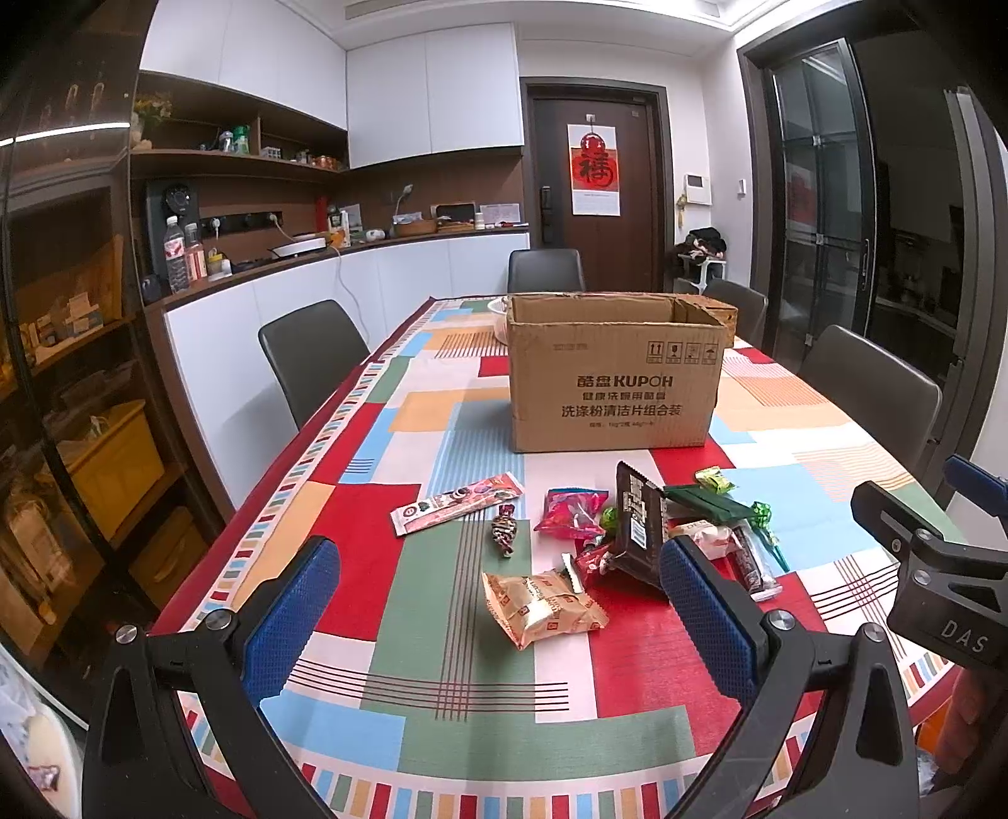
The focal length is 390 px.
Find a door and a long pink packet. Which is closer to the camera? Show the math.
Door: at (625, 239), depth ≈ 235.4 cm
Long pink packet: at (456, 502), depth ≈ 35.2 cm
Depths: 35.2 < 235.4
Answer: long pink packet
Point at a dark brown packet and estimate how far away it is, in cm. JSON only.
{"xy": [637, 523], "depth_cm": 27.8}
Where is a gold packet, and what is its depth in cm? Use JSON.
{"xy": [541, 606], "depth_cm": 21.5}
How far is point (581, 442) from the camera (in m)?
0.421
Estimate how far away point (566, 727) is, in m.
0.175
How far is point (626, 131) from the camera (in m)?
1.957
